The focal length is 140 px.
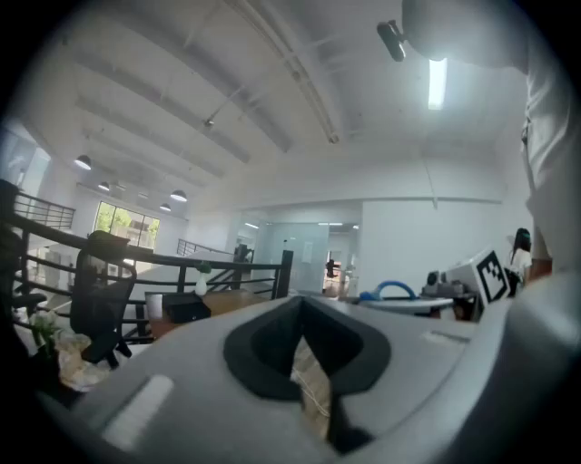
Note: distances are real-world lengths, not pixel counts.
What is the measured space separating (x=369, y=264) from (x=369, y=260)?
0.052 meters

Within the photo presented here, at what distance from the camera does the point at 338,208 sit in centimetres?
419.2

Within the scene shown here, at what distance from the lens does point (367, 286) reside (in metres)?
1.696

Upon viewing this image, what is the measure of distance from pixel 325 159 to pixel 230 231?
11.199 ft

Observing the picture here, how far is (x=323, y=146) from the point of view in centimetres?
261.9

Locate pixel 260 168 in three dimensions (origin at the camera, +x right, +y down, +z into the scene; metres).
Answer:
(-0.977, -1.696, 3.477)

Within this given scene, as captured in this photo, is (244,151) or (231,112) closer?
(231,112)

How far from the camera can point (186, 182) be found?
466.5 centimetres

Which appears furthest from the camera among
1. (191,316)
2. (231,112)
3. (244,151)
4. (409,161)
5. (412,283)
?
(244,151)

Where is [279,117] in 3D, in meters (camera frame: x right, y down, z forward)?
(-0.354, -2.256, 2.263)

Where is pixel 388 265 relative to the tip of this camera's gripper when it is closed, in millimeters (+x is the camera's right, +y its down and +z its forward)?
(1230, 424, 1523)

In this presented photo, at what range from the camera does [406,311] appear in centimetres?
10.1

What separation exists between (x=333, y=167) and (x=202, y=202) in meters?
5.234

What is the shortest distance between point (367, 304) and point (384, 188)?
7.185 feet

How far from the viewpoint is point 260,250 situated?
5.122 m

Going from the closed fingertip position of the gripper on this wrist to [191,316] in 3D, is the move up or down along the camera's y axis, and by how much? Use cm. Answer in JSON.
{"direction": "down", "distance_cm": 46.4}

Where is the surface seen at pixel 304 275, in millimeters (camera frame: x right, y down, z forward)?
(251, 1469, 4325)

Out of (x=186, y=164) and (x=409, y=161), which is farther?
(x=186, y=164)

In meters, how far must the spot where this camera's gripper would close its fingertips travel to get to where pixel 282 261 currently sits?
2.411

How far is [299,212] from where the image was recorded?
4810mm

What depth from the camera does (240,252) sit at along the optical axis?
3153 mm

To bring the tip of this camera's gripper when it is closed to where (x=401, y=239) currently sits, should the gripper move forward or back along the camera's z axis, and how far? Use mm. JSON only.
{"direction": "forward", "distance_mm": 1503}

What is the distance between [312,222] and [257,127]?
3.174m

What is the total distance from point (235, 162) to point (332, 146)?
307.0 centimetres

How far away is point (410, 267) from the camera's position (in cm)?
148.2

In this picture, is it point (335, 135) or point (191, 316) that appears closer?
point (191, 316)

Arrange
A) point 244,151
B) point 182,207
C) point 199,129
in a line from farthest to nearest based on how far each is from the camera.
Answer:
point 182,207
point 244,151
point 199,129
